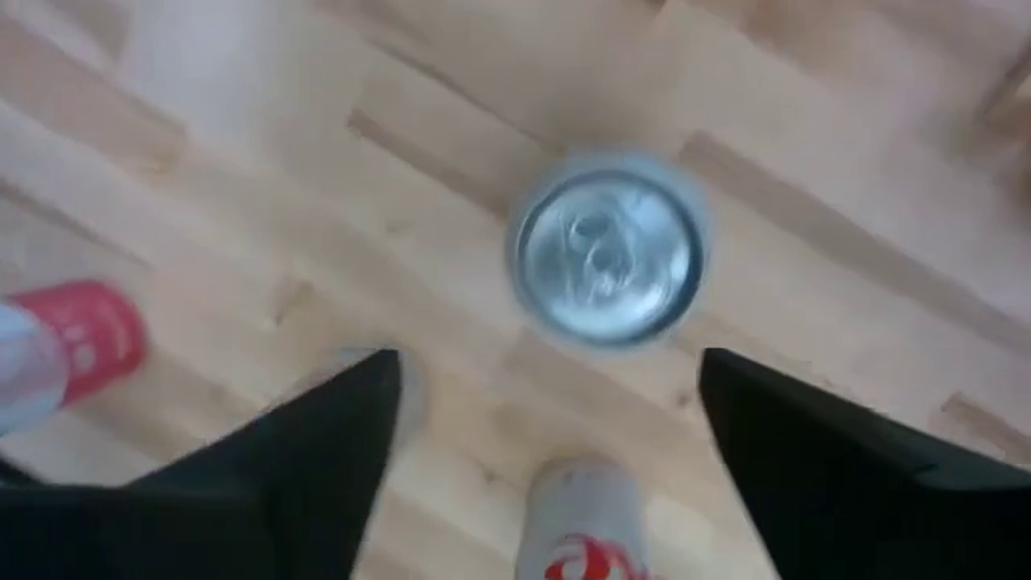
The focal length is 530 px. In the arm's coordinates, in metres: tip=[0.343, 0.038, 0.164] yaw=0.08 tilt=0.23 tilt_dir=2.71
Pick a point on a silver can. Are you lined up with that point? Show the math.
Silver can: at (609, 227)
Spot straight below the gripper: (582, 311)
Offset right in the picture ≈ 0.007 m
Offset up in the picture ≈ 0.025 m
Picture right, in the arm's axes = (cos(yaw), sin(yaw)) = (cos(0.08), sin(0.08)) = (0.997, 0.080)
Picture up, in the arm's axes = (-sin(yaw), cos(yaw)) = (-0.080, 0.997)
Move = offset right × picture right + offset up × picture up = 0.007 × (0.997, 0.080) + 0.025 × (-0.080, 0.997) = (0.005, 0.025) m
Goal = tip + move = (0.343, 0.038) + (0.005, 0.025) = (0.348, 0.063) m
Length of the move = √(0.005² + 0.025²) = 0.025 m
Lined up (within 0.02 m)? 0.025 ≥ 0.02, so no
